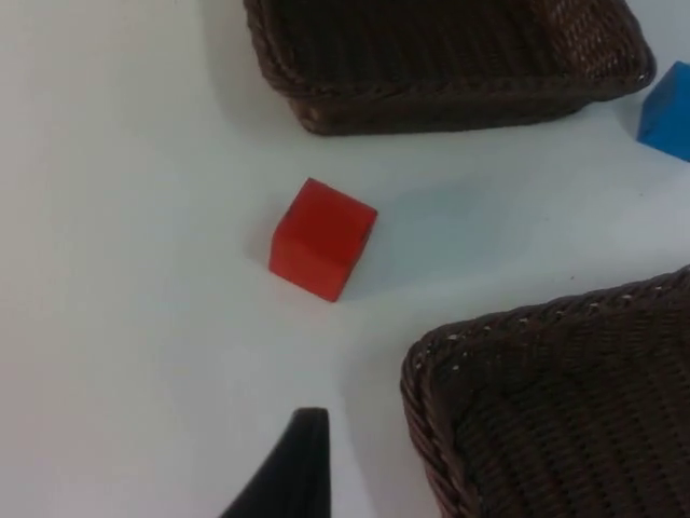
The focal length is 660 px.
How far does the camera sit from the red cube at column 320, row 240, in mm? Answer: 393
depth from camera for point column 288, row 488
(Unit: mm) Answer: 88
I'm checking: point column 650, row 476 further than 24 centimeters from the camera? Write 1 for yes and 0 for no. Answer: 1
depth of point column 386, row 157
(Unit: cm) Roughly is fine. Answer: 49
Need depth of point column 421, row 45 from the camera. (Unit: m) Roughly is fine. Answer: 0.53
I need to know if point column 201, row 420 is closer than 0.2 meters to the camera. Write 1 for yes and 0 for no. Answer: 0
